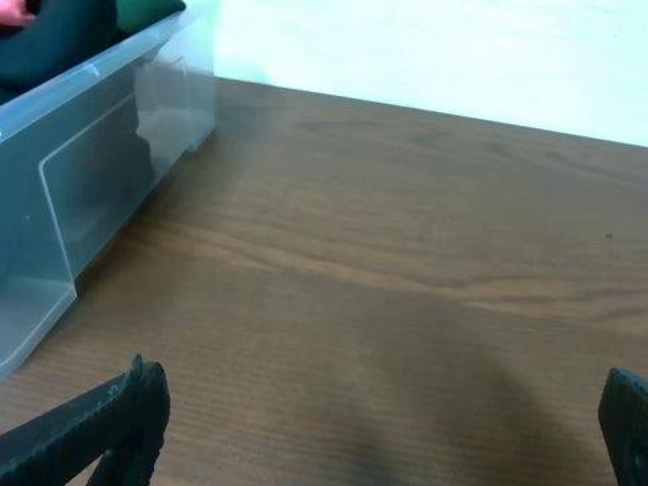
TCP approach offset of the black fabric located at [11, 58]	18.4 centimetres
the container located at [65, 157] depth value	26.0 centimetres
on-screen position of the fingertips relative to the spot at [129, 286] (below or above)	Below
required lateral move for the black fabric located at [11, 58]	Left
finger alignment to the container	19.2 centimetres to the left, 0.9 centimetres up
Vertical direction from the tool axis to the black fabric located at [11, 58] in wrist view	Up
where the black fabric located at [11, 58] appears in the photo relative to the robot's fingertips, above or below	Above
